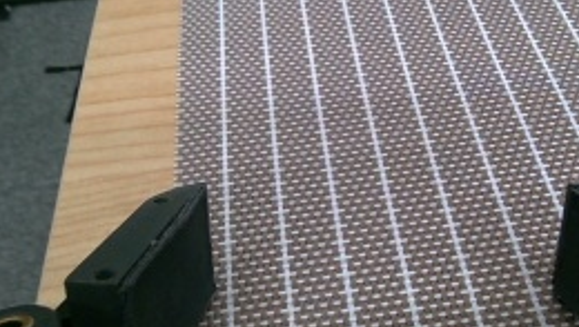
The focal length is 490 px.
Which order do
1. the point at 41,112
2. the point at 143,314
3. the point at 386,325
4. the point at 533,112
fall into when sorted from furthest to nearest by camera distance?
the point at 41,112, the point at 533,112, the point at 386,325, the point at 143,314

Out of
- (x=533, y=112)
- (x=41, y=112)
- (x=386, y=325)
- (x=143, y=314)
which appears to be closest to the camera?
(x=143, y=314)

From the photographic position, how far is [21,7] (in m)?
1.246

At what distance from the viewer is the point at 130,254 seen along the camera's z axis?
0.071 metres

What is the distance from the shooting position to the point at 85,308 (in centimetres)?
6.5

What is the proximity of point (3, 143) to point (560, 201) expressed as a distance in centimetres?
110.1

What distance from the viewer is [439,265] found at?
101mm

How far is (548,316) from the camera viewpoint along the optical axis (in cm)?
9.2

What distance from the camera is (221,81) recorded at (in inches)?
5.49

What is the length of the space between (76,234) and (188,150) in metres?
0.033

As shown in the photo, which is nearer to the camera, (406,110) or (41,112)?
(406,110)

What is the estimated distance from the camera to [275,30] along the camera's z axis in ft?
0.487

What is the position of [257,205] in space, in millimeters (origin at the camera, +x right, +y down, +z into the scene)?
(-7, 10, 116)

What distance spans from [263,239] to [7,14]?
4.448ft

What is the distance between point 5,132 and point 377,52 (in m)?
1.066

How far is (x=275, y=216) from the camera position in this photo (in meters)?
0.114

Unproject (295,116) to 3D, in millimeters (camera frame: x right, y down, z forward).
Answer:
(2, -12, 129)

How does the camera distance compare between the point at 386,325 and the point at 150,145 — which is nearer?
the point at 386,325

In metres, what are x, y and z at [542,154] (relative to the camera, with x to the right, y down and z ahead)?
(0.062, -0.002, 0.113)

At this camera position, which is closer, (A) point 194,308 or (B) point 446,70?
(A) point 194,308

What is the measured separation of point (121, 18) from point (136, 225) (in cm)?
10.1

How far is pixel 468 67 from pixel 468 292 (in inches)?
2.54

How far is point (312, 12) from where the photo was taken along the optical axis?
0.494ft
